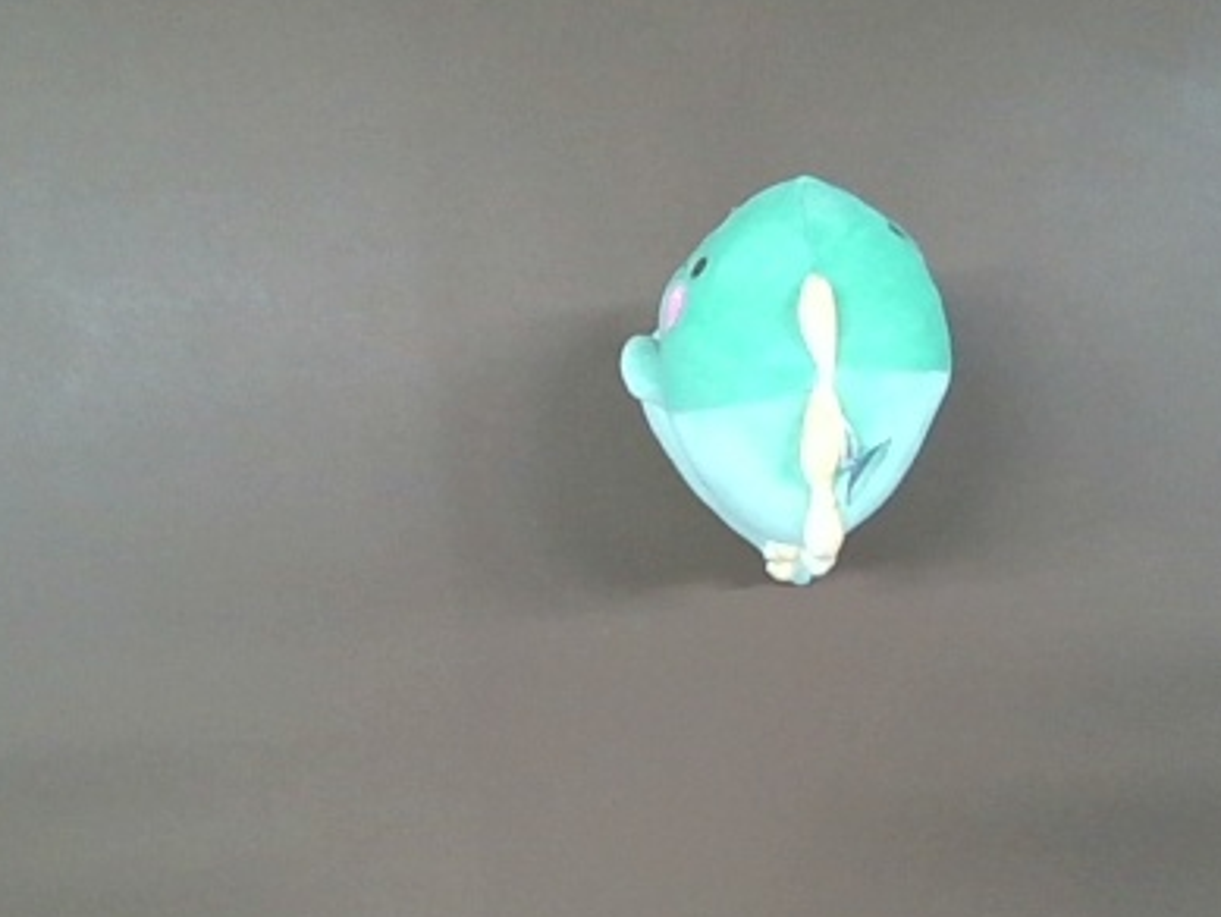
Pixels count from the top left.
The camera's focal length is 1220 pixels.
- Looking at the picture, what's the actual width of the green dinosaur plush at pixel x=789, y=378?
(A) 7cm
(B) 11cm
- (B)
